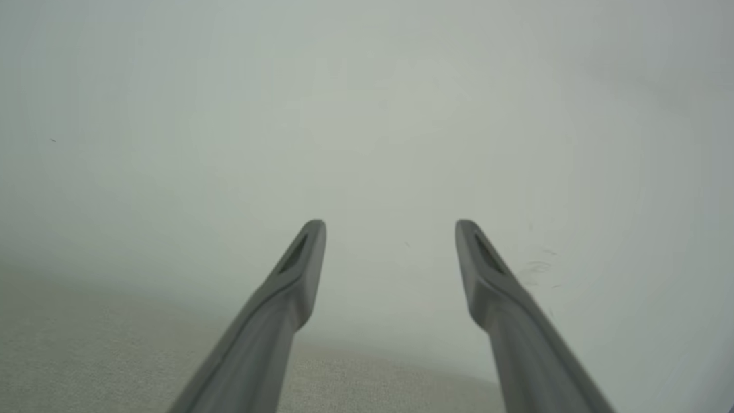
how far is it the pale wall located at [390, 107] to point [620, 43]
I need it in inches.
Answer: 13.6 in.
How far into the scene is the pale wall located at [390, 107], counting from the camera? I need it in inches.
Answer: 19.9 in.
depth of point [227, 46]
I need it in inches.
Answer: 20.1 in.
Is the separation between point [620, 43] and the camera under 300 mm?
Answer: Nope.
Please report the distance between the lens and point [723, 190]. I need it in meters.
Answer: 0.469 m.
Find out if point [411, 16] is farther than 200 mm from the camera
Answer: Yep.
